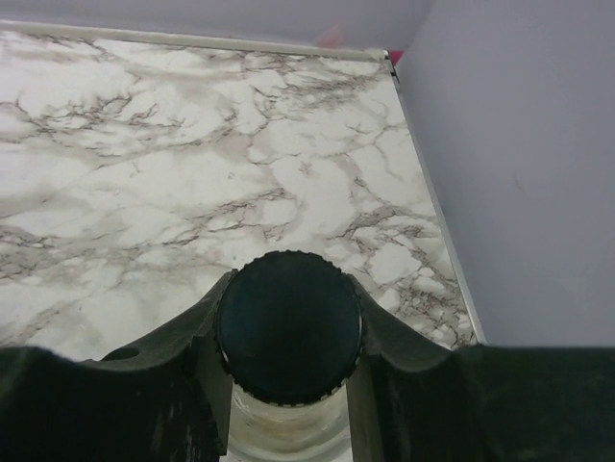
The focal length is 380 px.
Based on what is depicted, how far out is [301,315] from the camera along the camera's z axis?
0.09m

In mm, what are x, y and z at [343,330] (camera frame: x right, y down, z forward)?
(8, 23, 90)

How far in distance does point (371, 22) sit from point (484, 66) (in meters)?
0.16

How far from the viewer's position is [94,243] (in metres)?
0.31

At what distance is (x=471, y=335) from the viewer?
1.232 ft

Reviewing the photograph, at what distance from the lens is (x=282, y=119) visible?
1.357 feet

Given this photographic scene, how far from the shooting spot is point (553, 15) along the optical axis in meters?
0.33

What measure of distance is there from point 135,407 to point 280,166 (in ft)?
1.15

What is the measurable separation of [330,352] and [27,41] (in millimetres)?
449

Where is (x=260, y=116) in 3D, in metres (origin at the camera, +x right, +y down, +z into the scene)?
(-0.054, -0.126, 0.407)

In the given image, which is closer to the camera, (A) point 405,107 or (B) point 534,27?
(B) point 534,27

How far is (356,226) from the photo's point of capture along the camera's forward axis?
0.39 meters

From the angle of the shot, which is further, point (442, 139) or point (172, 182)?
point (442, 139)

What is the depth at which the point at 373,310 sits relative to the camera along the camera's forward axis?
0.335ft

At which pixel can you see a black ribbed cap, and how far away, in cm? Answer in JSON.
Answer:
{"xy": [288, 322], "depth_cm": 9.1}

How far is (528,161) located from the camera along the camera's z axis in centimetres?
35.8

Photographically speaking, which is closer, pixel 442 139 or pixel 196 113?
pixel 196 113

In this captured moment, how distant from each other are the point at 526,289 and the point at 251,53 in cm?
39.4
